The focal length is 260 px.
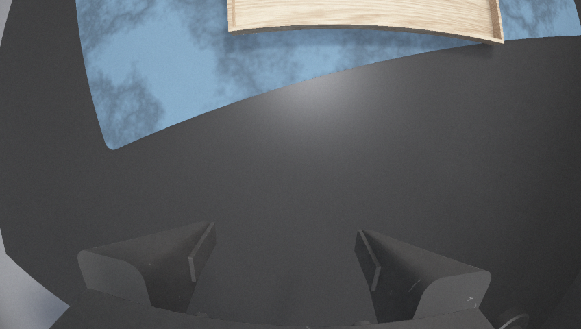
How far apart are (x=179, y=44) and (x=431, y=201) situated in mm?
231

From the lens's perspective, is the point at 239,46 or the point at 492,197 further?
the point at 492,197

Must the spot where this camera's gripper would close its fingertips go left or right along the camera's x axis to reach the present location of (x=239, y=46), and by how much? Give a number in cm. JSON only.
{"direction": "left", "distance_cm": 3.3}

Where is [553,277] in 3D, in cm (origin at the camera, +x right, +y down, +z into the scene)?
(39.5, 16.9, 22.7)

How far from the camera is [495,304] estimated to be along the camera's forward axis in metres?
0.231

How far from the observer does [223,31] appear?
6.48 inches

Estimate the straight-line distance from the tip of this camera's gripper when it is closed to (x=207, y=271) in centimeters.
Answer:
14.0

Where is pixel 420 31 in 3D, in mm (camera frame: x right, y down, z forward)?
(92, -94, 155)

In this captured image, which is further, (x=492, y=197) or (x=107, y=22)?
(x=492, y=197)

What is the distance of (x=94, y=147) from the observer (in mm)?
187

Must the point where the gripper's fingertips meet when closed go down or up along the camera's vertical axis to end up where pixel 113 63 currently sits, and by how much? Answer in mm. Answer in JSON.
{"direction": "up", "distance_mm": 113}

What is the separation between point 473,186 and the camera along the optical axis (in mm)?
192

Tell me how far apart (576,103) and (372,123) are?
0.271m

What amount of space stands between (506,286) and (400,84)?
0.286 metres

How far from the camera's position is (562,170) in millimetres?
186

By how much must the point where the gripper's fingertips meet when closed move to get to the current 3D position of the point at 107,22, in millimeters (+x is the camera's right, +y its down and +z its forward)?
(-149, -149, 49)

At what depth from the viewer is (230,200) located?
0.196m

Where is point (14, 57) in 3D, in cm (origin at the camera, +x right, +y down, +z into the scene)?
(-31.3, -12.1, 16.2)

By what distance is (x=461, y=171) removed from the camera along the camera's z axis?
18.8 cm

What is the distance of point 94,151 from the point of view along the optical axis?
0.617 feet

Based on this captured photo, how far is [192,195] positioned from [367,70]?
160 millimetres

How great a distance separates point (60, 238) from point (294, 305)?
272 millimetres

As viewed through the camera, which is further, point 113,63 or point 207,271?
point 207,271

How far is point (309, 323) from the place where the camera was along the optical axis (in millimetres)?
229

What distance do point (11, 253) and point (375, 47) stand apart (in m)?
0.550
